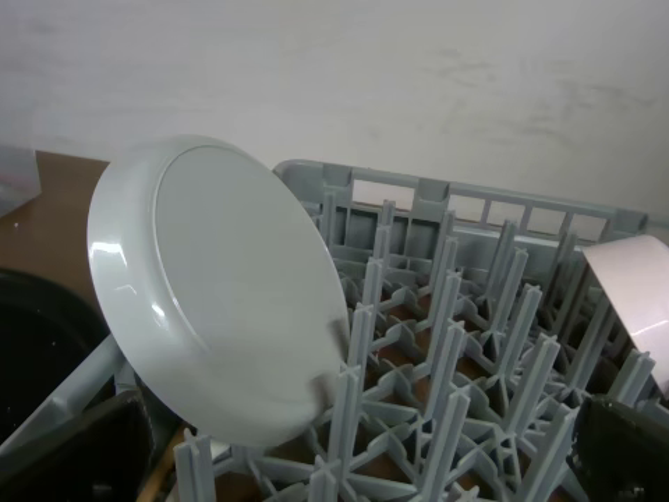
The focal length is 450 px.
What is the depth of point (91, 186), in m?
0.589
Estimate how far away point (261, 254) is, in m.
0.258
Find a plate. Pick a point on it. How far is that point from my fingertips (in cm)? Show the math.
Where the fingertips would meet: at (363, 416), depth ≈ 9.5 cm
Plate: at (220, 293), depth ≈ 21.7 cm
Forward = object depth − fingertip depth = 21.7 − 9.5 = 12.2 cm
Right of the fingertips ≈ -6.9 cm
Down from the fingertips ≈ -1.4 cm
Distance = √(forward² + right² + down²) = √(12.2² + (-6.9)² + (-1.4)²) = 14.1 cm
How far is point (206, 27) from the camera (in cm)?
55.5
